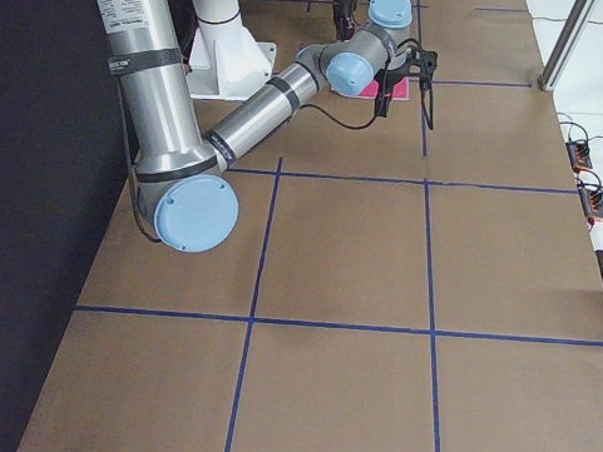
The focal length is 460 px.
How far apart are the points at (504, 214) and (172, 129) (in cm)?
86.8
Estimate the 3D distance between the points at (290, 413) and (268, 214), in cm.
47.2
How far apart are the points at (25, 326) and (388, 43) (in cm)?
97.6
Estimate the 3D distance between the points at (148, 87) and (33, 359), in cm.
81.5
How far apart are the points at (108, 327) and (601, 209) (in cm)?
127.9
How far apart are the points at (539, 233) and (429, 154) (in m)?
0.35
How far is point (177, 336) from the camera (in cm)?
100.3
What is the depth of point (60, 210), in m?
1.10
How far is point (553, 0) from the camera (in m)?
1.90
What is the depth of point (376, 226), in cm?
115.9
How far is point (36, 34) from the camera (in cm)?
94.3
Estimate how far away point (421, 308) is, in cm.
103.8
